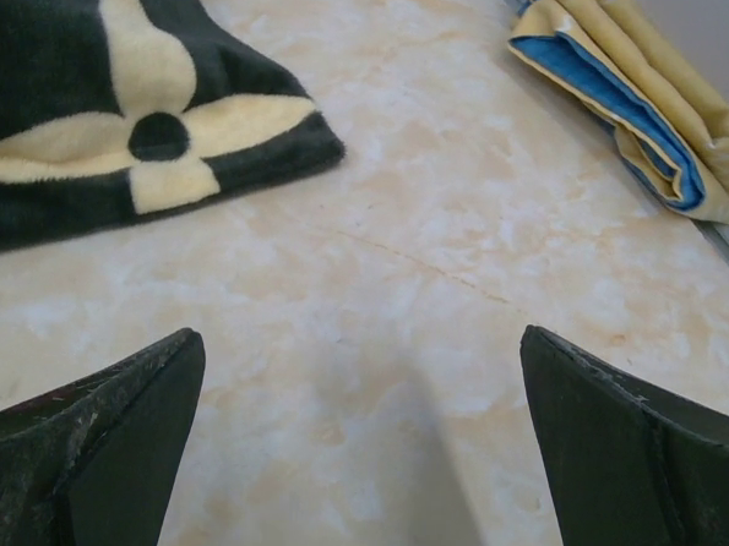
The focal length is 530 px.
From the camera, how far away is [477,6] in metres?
0.367

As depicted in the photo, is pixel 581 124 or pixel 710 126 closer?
pixel 710 126

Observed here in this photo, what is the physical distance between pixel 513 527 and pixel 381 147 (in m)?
0.191

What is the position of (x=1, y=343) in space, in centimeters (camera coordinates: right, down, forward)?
(-14.4, 2.8, 21.2)

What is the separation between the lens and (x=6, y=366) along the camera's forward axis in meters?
0.207

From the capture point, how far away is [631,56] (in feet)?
0.903

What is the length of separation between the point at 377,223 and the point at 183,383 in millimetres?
144

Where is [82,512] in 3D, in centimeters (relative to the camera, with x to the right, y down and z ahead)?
(-4.6, 3.9, 8.8)

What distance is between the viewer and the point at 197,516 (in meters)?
0.182

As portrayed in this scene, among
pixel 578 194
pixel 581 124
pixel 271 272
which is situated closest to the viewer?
pixel 271 272

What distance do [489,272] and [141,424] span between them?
174 mm

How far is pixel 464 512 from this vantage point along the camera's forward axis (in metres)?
0.188

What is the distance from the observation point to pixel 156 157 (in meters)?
0.253

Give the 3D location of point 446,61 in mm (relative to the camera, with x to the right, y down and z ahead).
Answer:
(52, -132, 329)

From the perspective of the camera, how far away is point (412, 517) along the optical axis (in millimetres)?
186

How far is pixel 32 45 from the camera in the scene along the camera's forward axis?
0.211m

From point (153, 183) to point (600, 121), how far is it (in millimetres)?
250

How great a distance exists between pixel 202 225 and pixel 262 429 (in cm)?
10.2

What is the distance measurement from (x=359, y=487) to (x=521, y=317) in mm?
101

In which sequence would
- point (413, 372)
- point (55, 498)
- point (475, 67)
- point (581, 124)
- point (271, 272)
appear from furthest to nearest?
point (475, 67) → point (581, 124) → point (271, 272) → point (413, 372) → point (55, 498)

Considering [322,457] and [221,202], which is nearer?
[322,457]

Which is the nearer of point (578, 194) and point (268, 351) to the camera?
point (268, 351)

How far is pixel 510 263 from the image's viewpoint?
0.248m
